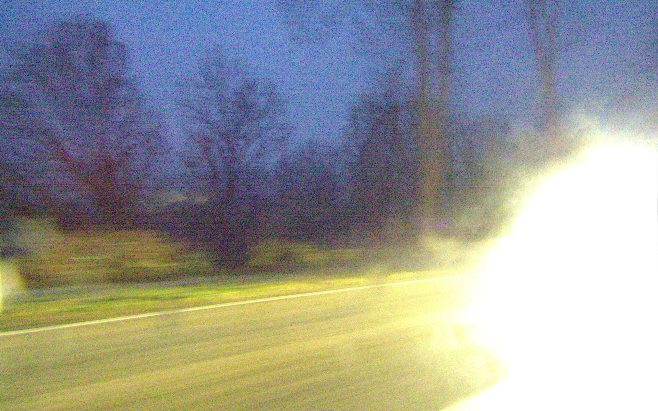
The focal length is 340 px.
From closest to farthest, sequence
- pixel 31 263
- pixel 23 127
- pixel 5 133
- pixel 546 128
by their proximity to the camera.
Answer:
pixel 31 263
pixel 546 128
pixel 5 133
pixel 23 127

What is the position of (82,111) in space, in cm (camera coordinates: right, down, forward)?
(-2319, -865, 3141)

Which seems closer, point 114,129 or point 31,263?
point 31,263

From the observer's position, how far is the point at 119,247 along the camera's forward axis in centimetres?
918

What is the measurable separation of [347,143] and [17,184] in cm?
3363

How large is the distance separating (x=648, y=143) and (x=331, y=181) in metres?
31.6

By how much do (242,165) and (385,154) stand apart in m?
18.4

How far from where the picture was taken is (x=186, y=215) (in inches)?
1383

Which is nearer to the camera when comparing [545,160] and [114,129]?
[545,160]

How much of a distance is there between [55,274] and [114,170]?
24344 mm

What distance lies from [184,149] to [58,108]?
14.4 metres

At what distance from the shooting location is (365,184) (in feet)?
150

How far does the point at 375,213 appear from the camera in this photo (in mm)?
45301

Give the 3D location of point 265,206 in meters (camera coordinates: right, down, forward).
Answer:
(-7.20, -0.15, 37.01)

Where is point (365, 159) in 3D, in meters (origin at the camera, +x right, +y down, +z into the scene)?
(4.68, -6.43, 46.26)

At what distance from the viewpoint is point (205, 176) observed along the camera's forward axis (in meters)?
36.4

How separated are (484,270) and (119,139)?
38.7m

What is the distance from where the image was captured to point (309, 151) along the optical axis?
47.8 m

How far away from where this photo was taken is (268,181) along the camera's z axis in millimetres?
55184

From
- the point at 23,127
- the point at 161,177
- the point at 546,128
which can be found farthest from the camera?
the point at 161,177

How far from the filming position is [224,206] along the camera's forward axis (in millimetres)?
36983

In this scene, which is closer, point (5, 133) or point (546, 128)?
point (546, 128)

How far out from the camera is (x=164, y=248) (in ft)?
31.6
